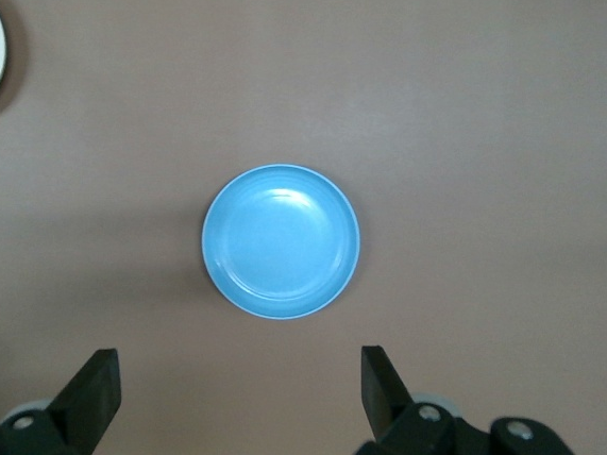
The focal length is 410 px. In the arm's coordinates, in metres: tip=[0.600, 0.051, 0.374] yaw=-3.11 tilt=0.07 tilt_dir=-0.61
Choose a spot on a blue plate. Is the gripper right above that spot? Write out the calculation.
Blue plate: at (280, 238)
Where the gripper would land: (274, 227)
Gap right in the picture ~ 0.007 m
Gap up in the picture ~ -0.014 m
Picture right, in the arm's axes = (cos(yaw), sin(yaw)) = (cos(-3.11), sin(-3.11)) = (-1.000, -0.032)
Picture up, in the arm's axes = (-sin(yaw), cos(yaw)) = (0.032, -1.000)
Move = gap right * picture right + gap up * picture up = 0.007 * (-1.000, -0.032) + (-0.014) * (0.032, -1.000) = (-0.007, 0.014) m
New position = tip + move = (0.600, 0.051) + (-0.007, 0.014) = (0.593, 0.065) m
Distance to move = sqrt((-0.007)**2 + 0.014**2) = 0.016 m
Lined up (within 0.02 m)? 0.016 < 0.02, so yes
